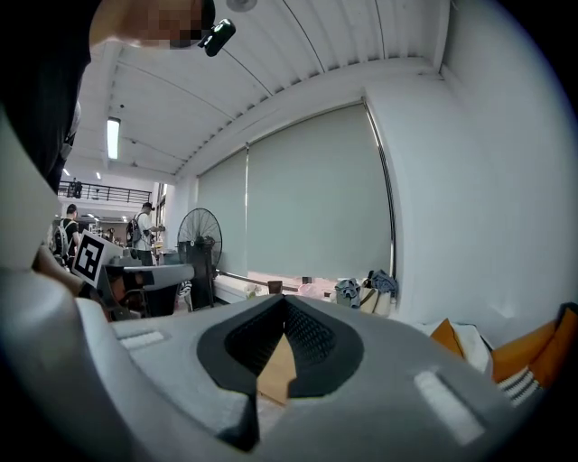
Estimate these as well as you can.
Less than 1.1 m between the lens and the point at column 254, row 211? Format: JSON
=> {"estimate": false}
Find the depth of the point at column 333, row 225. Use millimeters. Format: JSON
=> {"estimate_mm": 1283}
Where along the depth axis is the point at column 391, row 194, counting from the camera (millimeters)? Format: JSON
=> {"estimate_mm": 1021}
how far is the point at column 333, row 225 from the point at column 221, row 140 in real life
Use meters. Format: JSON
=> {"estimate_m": 2.059}
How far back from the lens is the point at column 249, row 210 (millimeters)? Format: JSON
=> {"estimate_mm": 1798}
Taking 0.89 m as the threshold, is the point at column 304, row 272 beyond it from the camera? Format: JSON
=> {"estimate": true}
